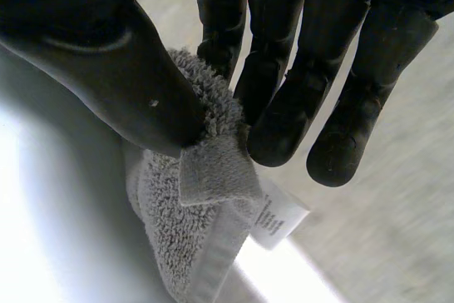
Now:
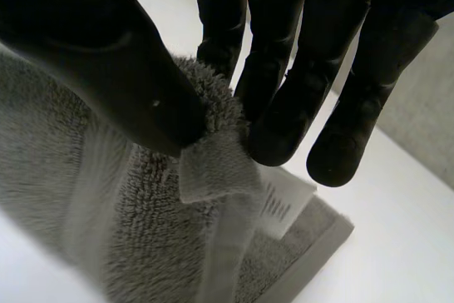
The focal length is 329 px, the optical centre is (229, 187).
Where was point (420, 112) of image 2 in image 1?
[379, 220]
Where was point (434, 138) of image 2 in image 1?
[390, 247]
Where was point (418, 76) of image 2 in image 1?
[380, 185]
